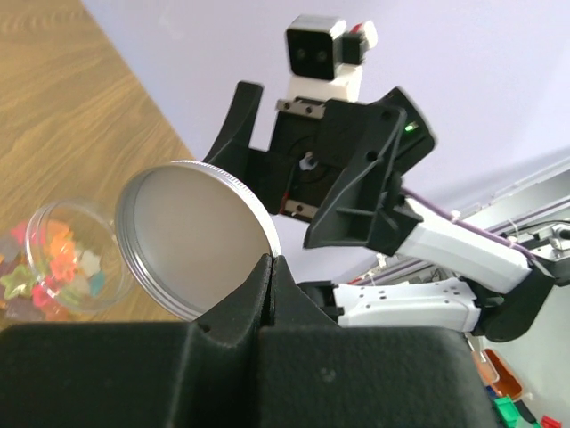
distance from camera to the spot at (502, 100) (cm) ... 68.4
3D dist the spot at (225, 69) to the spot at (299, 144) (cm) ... 38.1
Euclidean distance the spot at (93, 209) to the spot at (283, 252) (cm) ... 51.9
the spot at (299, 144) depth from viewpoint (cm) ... 29.4
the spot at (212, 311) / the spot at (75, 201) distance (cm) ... 30.2
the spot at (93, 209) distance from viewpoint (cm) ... 34.8
